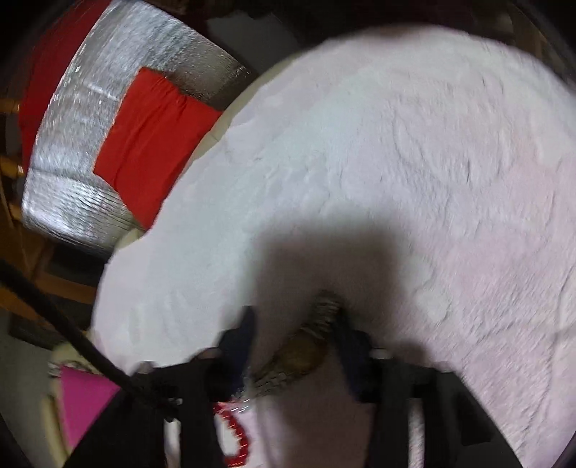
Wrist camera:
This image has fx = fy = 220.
Query: What's the z-distance of the point at x=467, y=167 from the camera? No need to be exact.
Result: roughly 3 inches
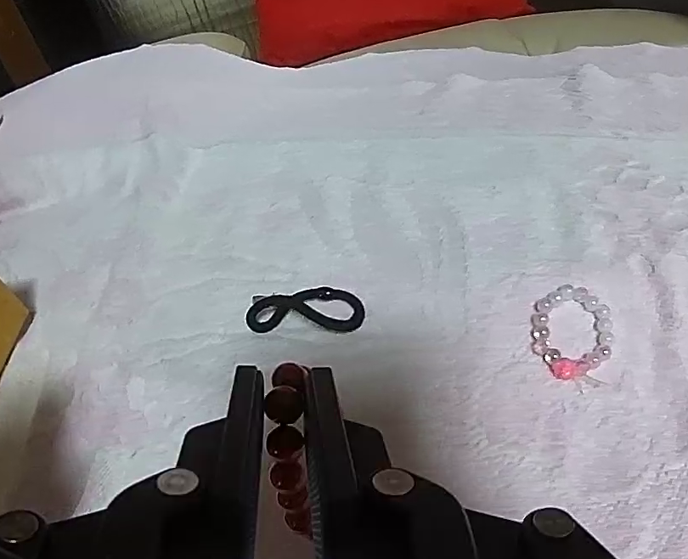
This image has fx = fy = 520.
Query: What's the z-distance of the point at x=27, y=239 from the camera? No need to be exact.
Result: roughly 19 inches
